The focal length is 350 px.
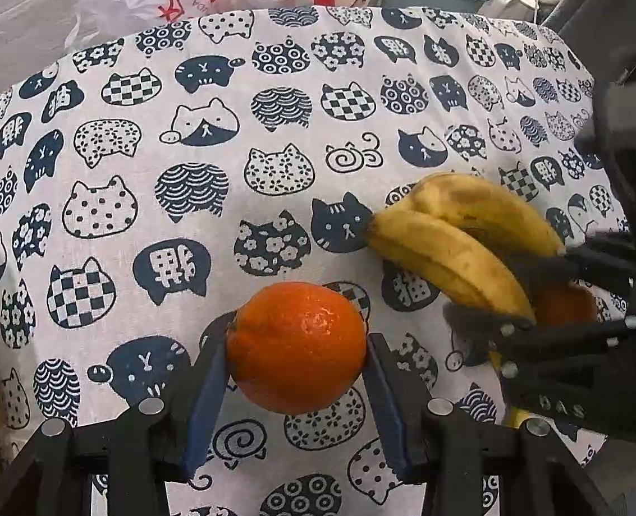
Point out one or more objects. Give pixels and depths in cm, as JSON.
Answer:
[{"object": "orange", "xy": [297, 346], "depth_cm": 9.9}, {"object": "cat-print cloth", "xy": [195, 143], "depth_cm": 18.5}]

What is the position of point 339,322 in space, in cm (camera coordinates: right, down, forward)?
(0.7, 2.0, 10.6)

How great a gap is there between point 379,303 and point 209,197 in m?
0.11

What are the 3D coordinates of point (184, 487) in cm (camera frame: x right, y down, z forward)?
(-5.8, 10.5, 12.2)

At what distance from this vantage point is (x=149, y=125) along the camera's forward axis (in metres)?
0.18

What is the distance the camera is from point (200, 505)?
0.12 metres

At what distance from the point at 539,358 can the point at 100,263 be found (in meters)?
0.21

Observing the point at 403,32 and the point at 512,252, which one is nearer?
the point at 512,252

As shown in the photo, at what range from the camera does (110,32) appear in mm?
428

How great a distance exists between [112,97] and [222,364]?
0.18m

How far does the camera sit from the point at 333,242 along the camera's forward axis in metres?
0.19

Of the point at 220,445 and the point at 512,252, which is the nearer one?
the point at 220,445

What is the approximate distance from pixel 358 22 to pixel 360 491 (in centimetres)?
32.1

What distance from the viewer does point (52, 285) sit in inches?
5.23

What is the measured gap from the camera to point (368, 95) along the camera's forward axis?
22.9 cm

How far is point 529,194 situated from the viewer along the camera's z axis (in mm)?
237

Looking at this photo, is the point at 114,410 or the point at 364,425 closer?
the point at 114,410

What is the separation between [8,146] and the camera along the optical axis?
0.15 m
